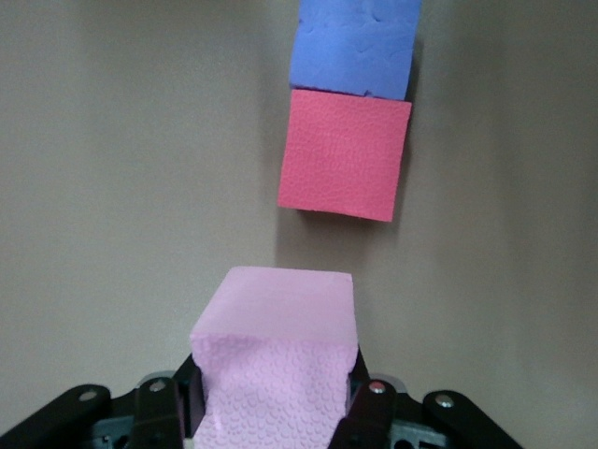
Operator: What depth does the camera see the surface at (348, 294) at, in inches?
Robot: 6.3 in.
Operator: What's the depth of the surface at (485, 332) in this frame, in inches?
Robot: 10.2 in.
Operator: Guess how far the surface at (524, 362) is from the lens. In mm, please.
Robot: 262 mm.
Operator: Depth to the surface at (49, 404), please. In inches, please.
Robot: 4.1 in.
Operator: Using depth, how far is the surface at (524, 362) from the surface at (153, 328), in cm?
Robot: 27.1 cm.
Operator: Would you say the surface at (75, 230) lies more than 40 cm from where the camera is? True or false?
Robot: False.
